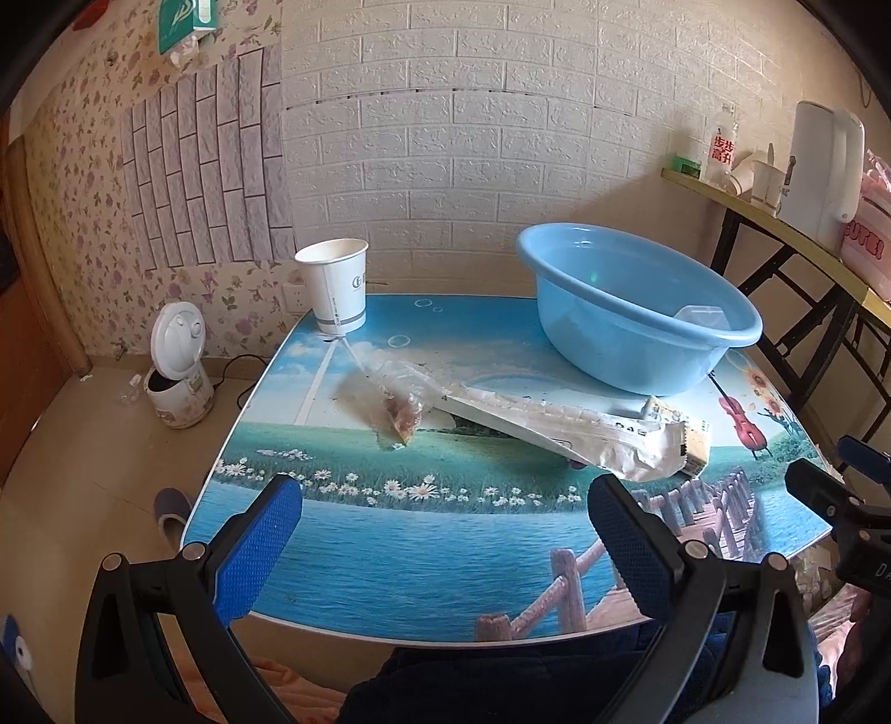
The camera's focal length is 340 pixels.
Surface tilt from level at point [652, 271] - 64 degrees
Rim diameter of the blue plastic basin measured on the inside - 24.1 cm
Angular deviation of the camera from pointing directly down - 53 degrees
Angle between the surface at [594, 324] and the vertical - 16 degrees
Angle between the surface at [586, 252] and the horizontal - 67 degrees
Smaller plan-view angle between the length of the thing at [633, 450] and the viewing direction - 64 degrees
